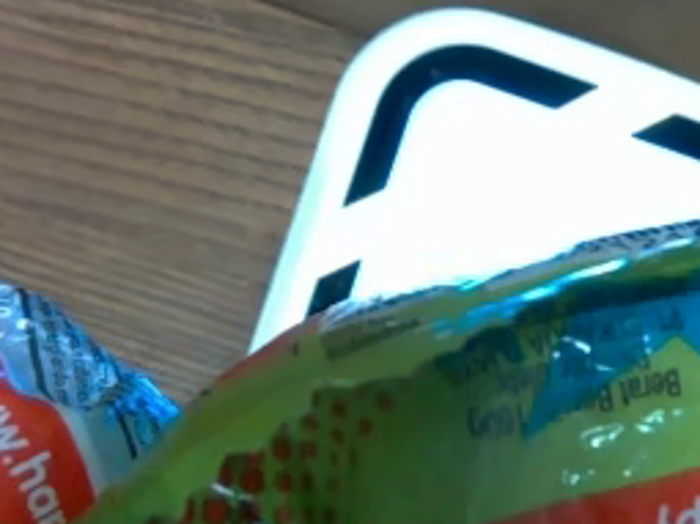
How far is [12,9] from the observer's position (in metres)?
0.268

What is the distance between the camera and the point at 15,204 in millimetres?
244

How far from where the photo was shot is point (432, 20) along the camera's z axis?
0.552ft

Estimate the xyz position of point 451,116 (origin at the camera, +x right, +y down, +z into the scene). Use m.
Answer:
(0.019, -0.026, 0.161)

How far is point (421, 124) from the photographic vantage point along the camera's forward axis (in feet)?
0.527

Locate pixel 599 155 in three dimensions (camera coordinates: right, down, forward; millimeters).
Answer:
(45, -19, 159)

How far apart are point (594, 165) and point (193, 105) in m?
0.134

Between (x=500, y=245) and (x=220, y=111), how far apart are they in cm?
12.7

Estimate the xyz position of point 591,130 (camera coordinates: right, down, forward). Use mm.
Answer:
(44, -24, 160)

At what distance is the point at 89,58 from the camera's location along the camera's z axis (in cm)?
26.3

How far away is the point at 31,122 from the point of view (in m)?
0.254

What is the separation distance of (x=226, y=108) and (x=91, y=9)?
0.161 feet

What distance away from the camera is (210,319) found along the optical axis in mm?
233

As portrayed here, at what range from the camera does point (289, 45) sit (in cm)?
26.8

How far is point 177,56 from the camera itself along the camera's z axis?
10.40 inches

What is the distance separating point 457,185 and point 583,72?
0.034 metres

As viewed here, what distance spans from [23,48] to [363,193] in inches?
5.82

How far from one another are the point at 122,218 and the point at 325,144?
0.320ft
